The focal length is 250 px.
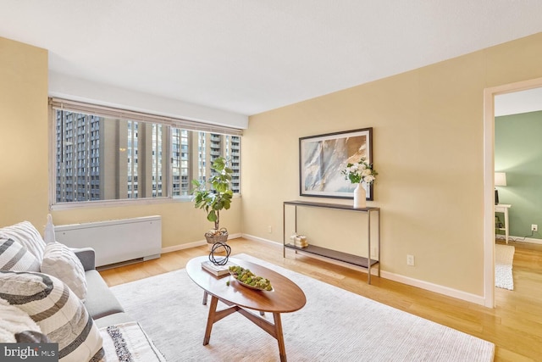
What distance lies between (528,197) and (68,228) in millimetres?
7261

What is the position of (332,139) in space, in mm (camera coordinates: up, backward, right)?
(599, -3580, 886)

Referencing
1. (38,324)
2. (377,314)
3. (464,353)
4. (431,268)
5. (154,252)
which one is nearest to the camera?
(38,324)

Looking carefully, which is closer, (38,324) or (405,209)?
(38,324)

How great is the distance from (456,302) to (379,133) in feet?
6.46

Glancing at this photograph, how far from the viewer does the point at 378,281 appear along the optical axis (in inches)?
116

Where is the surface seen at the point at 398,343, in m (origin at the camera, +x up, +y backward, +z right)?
(-1.22, -1.86, 0.95)

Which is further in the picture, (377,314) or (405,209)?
(405,209)

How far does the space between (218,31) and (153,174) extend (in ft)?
9.02

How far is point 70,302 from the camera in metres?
1.00

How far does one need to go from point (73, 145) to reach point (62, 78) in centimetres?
87

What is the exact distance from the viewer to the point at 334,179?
11.7 feet

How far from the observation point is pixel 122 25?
78.6 inches

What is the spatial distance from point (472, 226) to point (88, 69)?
174 inches

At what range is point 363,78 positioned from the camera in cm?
307

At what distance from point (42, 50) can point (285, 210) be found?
3556mm

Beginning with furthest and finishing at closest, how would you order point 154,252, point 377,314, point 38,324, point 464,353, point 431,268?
point 154,252
point 431,268
point 377,314
point 464,353
point 38,324

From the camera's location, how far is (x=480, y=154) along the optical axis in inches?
94.6

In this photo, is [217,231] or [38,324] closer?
[38,324]

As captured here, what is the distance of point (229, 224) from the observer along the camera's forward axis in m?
4.94

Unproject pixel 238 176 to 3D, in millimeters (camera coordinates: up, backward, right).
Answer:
(89, -5230, -687)

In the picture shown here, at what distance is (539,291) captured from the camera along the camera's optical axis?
2.63 metres

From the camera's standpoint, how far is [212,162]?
4727 millimetres
